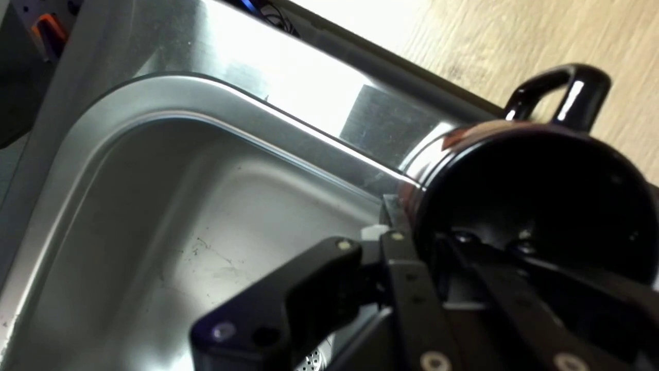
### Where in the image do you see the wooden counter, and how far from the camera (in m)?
(x=493, y=41), 0.227 m

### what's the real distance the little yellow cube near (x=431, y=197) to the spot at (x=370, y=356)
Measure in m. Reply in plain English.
I can't find the little yellow cube in this picture.

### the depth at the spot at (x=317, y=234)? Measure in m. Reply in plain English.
Measured from the camera, the spot at (x=317, y=234) is 0.412 m away.

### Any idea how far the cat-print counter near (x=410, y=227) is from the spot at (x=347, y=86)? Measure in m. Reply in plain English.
I don't see the cat-print counter anywhere in the frame.

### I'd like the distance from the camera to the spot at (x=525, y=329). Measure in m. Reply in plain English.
By my estimate, the spot at (x=525, y=329) is 0.078 m from the camera.

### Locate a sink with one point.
(x=231, y=248)

